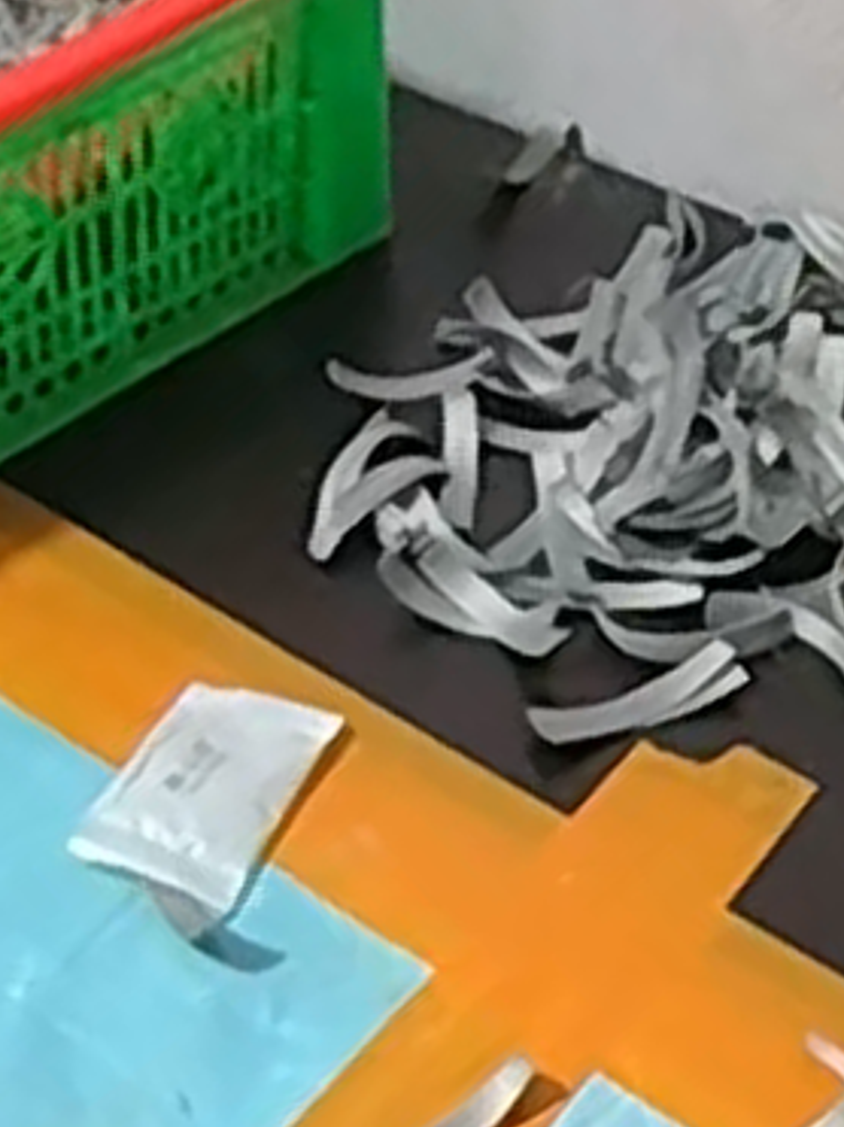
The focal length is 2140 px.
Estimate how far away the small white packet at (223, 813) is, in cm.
49.4
